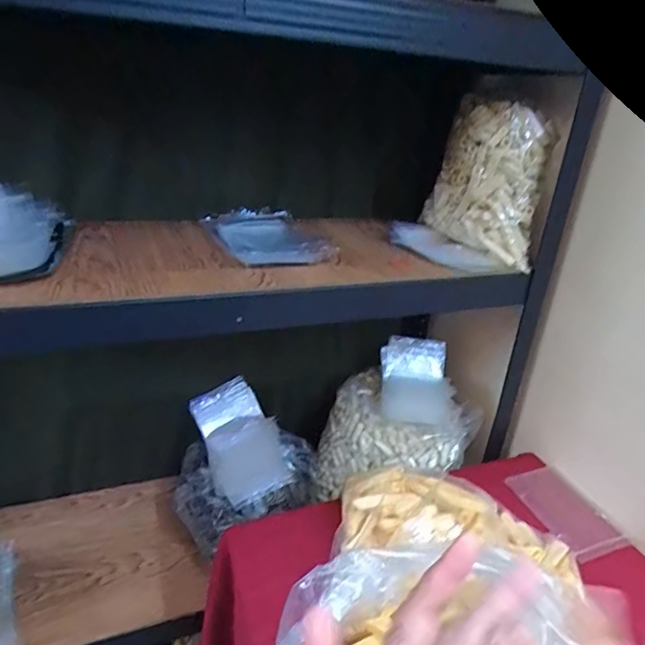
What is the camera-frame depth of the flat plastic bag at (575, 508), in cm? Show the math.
Edges: (528, 471), (607, 554)
True size across the view ≈ 16.0 cm
Apparent size = √((607 − 528)² + (554 − 471)²) = 115 px
Focal length ≈ 500 px
Depth = focal length × true size / apparent size = 500 × 16.0 / 115 = 69.6 cm
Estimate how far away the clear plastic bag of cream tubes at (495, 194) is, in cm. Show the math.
Edges: (524, 103), (472, 248)
True size across the view ≈ 22.0 cm
Apparent size = √((524 − 472)² + (248 − 103)²) = 154 px
Depth = focal length × true size / apparent size = 500 × 22.0 / 154 = 71.4 cm
